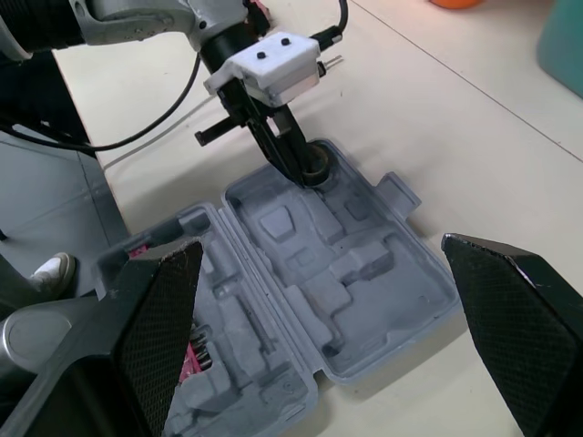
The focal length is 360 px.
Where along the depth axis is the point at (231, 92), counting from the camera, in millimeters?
It's 271 millimeters away.
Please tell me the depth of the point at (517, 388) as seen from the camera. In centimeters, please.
Around 7.1 centimeters.
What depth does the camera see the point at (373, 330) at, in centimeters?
It's 27.1 centimeters away.
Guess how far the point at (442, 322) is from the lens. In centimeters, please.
25.9 centimeters.
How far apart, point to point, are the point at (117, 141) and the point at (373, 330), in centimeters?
~34.5 centimeters
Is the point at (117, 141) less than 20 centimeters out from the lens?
No
